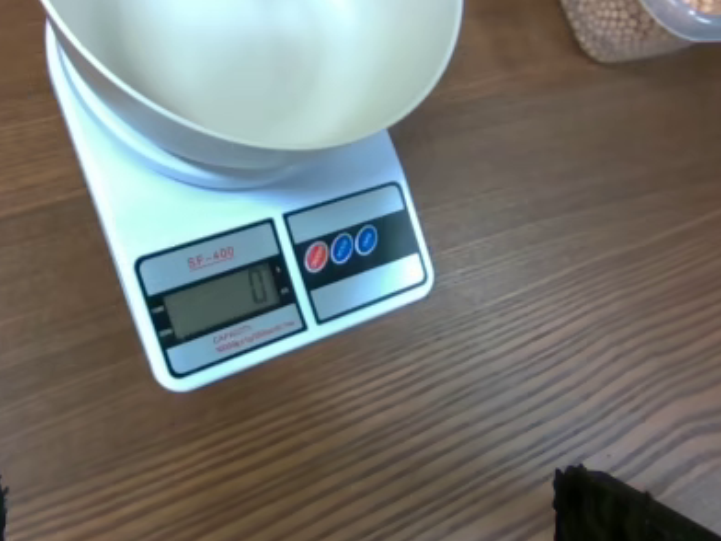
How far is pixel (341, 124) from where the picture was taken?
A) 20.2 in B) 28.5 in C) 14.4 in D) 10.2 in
D
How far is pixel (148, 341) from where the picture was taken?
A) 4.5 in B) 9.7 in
B
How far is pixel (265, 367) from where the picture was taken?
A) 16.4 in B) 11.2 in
B
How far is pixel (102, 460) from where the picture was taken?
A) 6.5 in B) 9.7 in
B
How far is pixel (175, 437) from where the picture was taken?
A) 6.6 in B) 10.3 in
B
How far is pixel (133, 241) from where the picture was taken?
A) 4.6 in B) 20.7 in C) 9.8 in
C
